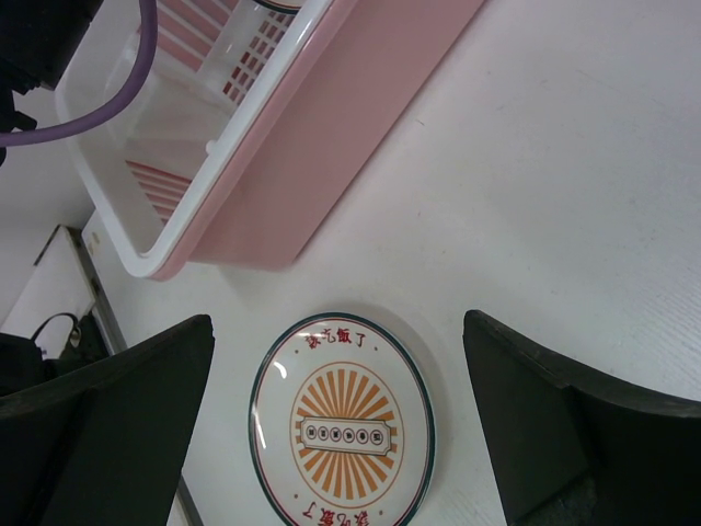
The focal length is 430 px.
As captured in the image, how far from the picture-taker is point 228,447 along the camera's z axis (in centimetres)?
42.1

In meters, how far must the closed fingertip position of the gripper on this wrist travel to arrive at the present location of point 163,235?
0.18

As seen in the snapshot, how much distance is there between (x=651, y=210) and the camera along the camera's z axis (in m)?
0.26

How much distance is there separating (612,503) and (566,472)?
0.01 metres

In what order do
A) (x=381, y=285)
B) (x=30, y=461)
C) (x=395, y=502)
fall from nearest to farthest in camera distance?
(x=30, y=461) < (x=395, y=502) < (x=381, y=285)

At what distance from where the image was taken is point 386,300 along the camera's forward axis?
35.3cm

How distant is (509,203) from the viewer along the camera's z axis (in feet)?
1.03

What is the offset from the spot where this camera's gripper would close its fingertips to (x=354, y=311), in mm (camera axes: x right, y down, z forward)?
(7, 19, 219)

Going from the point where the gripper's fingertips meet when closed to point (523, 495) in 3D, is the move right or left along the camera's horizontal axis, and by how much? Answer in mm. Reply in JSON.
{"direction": "right", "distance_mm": 44}

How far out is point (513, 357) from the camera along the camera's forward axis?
0.337 feet

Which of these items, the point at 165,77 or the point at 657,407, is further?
the point at 165,77

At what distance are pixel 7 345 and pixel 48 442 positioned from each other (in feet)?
1.71

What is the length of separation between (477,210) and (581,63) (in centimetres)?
12.5

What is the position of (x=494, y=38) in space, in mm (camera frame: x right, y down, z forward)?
(113, -181, 343)

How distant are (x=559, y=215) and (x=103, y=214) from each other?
1.102ft

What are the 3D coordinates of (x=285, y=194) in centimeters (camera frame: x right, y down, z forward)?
(-5.1, -5.5, 33.0)

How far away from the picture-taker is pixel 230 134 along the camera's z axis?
0.862ft

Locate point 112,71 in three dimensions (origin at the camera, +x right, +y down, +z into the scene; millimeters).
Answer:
(-254, -206, 453)

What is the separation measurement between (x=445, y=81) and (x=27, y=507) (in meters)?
0.37

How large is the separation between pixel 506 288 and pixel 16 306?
0.82 meters

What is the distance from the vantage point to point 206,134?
45.7cm

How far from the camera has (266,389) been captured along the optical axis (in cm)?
39.2

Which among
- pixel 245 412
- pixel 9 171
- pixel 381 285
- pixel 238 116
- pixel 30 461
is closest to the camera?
pixel 30 461

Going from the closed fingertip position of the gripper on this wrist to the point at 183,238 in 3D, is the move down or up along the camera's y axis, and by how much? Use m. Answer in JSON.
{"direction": "up", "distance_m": 0.037}

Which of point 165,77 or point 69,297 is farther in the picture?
point 69,297

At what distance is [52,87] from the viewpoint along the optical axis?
0.835 feet

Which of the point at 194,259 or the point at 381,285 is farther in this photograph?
the point at 381,285
